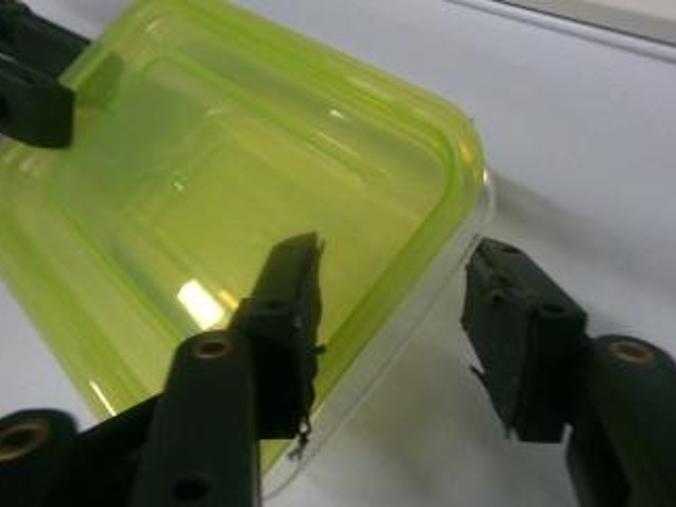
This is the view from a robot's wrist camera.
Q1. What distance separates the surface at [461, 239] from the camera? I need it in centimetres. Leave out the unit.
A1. 15.1

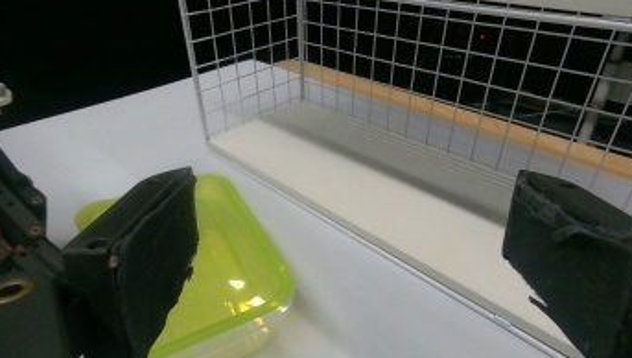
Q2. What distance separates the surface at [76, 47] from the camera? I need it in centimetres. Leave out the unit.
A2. 70.7

